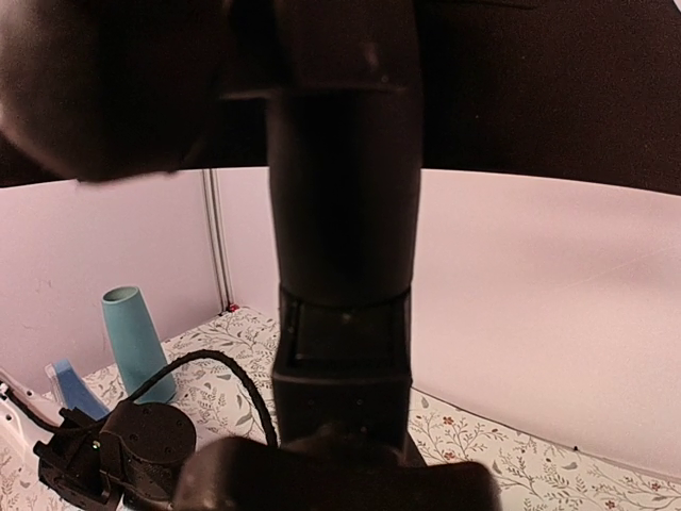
Compute the depth of point [186, 412] in camera coordinates. 56cm
Work out which of point [160, 451] and point [485, 406] is closer to the camera. point [160, 451]
Could you check if point [68, 265] is closer to the camera than 30cm? True or false? false
What is the direct line distance between point [50, 439] and point [186, 412]? 38cm
Distance of point [549, 491] relative to point [68, 265]? 96cm
